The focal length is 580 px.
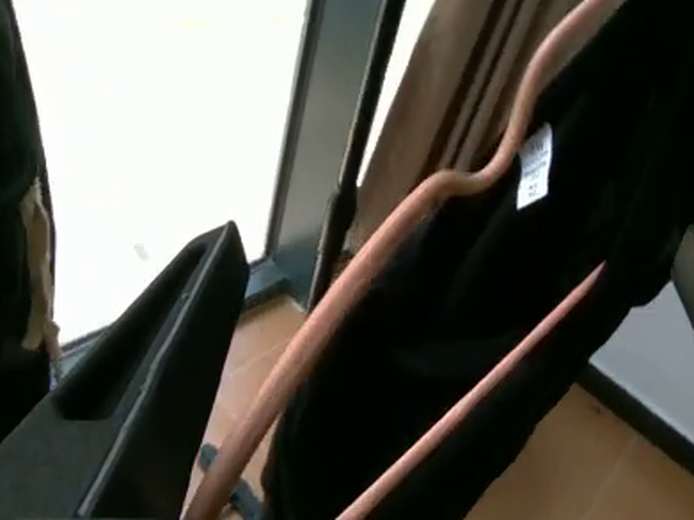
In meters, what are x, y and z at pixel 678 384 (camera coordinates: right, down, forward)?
(0.843, 0.316, 1.353)

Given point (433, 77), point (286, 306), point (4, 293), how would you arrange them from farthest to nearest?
point (286, 306)
point (433, 77)
point (4, 293)

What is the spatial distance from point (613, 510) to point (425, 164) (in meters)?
0.941

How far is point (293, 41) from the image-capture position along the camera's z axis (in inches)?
46.70

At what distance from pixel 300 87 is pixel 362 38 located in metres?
0.210

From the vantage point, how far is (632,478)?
4.469ft

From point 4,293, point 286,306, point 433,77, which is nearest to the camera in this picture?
point 4,293

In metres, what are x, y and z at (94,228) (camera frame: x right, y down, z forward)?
(-0.482, -0.062, 1.184)

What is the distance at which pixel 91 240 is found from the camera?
3.926 ft

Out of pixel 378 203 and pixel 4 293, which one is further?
pixel 378 203

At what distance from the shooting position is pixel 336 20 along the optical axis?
108.7cm

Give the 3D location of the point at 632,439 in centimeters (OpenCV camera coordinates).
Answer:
(77.2, 48.5, 145.2)

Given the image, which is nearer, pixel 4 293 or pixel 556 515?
pixel 4 293

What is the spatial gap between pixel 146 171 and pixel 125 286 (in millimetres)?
290

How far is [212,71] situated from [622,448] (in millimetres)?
1330

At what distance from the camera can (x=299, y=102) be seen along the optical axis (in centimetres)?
124.8

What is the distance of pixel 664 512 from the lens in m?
1.303

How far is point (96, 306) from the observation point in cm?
130.8

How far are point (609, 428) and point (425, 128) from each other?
95.1cm

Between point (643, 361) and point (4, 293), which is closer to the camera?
point (4, 293)

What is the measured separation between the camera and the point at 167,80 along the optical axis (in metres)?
1.071

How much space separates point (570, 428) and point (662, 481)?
26.5 centimetres

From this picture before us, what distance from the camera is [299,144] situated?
1.302 m
